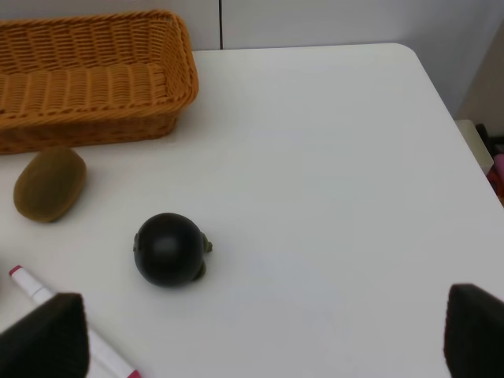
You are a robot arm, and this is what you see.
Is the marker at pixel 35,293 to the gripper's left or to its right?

left

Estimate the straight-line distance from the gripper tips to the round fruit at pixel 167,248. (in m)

0.276

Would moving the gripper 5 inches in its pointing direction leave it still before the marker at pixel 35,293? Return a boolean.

true

